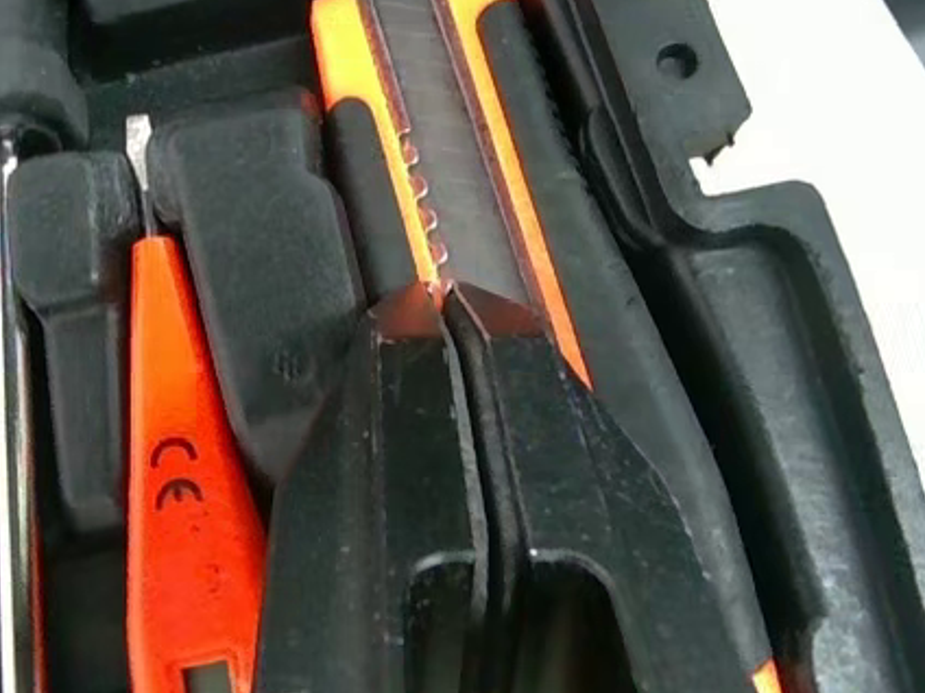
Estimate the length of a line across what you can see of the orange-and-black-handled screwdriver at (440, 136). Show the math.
Real span ≈ 2.6 cm
Edge pixels: (338, 163), (541, 111)
Span in pixels = √((541 − 338)² + (163 − 111)²) = 210 px
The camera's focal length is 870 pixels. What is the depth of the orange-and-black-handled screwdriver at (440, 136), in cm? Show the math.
Depth = focal length × real span / span in pixels = 870 × 2.6 / 210 = 10.8 cm
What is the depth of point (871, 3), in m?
0.130
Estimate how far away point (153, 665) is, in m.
0.090
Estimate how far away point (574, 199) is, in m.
0.103
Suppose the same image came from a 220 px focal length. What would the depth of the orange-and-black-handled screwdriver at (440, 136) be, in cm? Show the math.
Depth = focal length × real span / span in pixels = 220 × 2.6 / 210 = 2.7 cm
